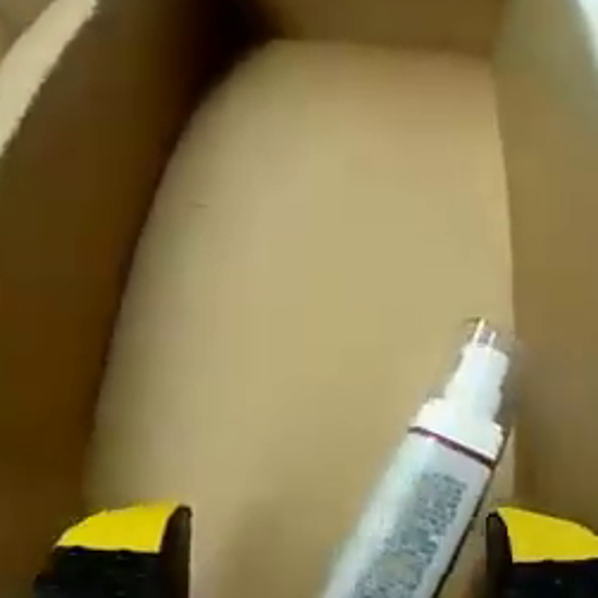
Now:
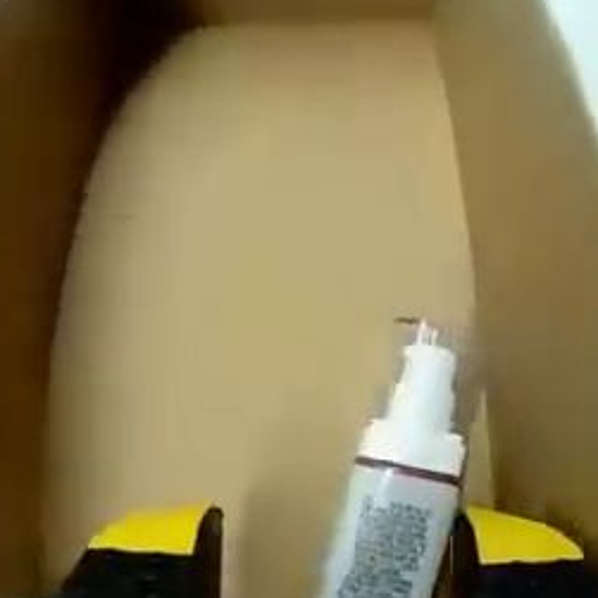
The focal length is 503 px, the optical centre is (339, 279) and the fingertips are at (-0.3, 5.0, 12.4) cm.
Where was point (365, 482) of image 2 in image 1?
[414, 449]
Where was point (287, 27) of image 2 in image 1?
[359, 49]
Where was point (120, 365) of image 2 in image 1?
[184, 341]
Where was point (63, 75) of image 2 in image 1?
[157, 68]
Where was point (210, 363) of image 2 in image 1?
[270, 347]
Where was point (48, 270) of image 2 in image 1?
[124, 244]
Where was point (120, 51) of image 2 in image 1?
[205, 52]
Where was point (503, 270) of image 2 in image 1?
[541, 297]
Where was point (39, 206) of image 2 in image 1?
[124, 182]
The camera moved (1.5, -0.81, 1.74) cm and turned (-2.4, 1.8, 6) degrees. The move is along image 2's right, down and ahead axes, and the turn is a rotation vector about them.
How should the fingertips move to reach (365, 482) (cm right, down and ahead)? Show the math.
Same point in image 1: (414, 449)
Lens distortion: large, but it mostly cancels out here
Without the rotation = (414, 449) rotated by (2.4, -1.8, -6) degrees = (413, 417)
Disparity in y = 417 − 482 = -65 px
Pixels from centre = 417 − 279 = 138 px
Depth = (focal length × move down − pixels from centre × move ahead) / disparity = (503 × (-0.81) − 138 × 1.74) / (-65) = (-407.43 − 240.12) / (-65) = -647.55 / (-65) = 10.0 cm
Right of the camera ≈ 0.6 cm
Down from the camera ≈ 4.3 cm
Offset = (right, down, depth) − fingertips = (0.6, 4.3, 10.0) − (-0.3, 5.0, 12.4) = (0.9, -0.7, -2.4) cm
Would the fingertips close on that exact spot? yes
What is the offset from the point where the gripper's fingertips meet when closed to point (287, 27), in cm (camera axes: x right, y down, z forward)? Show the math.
Same point in image 1: (359, 49)
Lens distortion: too large to triangulate
Depth ≈ 21.4 cm
Right of the camera ≈ -2.4 cm
Down from the camera ≈ -11.8 cm
Offset = (right, down, depth) − fingertips = (-2.4, -11.8, 21.4) − (-0.3, 5.0, 12.4) = (-2.1, -16.8, 9.0) cm
Would the fingertips close on that exact spot? no
